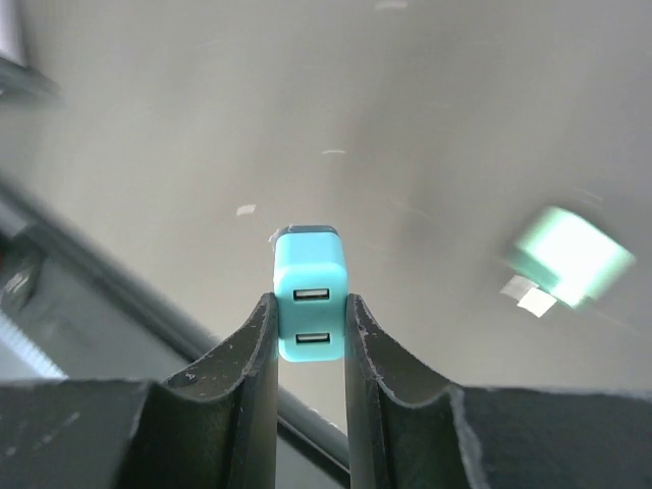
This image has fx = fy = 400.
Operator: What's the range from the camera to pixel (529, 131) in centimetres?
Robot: roughly 25.1 cm
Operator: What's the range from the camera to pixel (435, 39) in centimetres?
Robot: roughly 26.7 cm
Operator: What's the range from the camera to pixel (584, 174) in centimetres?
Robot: roughly 24.2 cm
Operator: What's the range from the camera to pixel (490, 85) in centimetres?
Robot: roughly 25.7 cm
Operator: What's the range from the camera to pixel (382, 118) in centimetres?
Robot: roughly 28.5 cm
